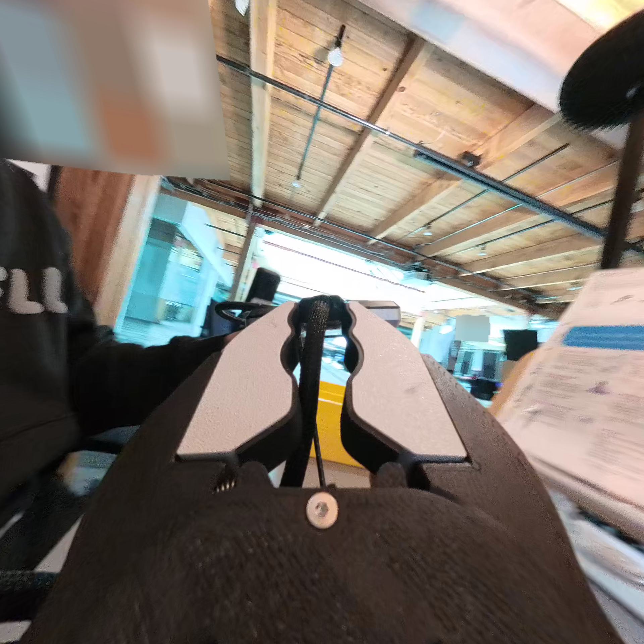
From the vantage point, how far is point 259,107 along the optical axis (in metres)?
2.900

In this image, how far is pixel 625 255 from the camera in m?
4.526

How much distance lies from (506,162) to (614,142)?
2.010 m

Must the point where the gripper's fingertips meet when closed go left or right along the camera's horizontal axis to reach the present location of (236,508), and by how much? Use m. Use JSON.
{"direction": "left", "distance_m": 0.016}

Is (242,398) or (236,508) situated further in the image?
(242,398)

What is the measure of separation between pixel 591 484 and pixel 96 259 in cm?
111.3

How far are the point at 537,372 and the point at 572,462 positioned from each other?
17.3 centimetres

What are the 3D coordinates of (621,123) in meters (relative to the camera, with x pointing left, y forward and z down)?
(-1.027, 0.928, -0.680)

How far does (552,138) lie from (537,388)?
362.0 centimetres

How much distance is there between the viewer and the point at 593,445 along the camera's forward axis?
0.359 meters

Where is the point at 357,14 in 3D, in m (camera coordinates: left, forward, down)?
(-0.280, 2.117, -2.411)

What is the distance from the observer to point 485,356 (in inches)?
112.24

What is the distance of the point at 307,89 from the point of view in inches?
112.57

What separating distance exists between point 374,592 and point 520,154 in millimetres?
4204

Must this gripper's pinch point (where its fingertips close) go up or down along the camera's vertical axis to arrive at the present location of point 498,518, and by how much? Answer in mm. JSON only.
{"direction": "down", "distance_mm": 46}

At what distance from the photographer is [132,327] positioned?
461.1cm

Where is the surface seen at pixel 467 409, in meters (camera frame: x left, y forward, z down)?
(-0.040, 0.074, 0.024)

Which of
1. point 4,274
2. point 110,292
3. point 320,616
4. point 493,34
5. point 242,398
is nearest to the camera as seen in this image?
point 320,616

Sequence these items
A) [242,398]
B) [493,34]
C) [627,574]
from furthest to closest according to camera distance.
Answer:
[493,34], [627,574], [242,398]

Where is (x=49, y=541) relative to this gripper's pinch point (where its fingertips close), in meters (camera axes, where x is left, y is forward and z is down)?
(0.265, 0.118, 0.221)

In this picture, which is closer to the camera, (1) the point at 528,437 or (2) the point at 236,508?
(2) the point at 236,508

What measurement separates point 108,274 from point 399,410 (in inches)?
37.83

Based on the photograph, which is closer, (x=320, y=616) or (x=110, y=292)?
(x=320, y=616)

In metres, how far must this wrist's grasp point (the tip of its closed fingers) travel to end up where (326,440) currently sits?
0.386

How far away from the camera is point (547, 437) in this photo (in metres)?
0.403

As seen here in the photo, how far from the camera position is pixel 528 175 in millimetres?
3309

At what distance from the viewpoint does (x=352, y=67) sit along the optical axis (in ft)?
8.299
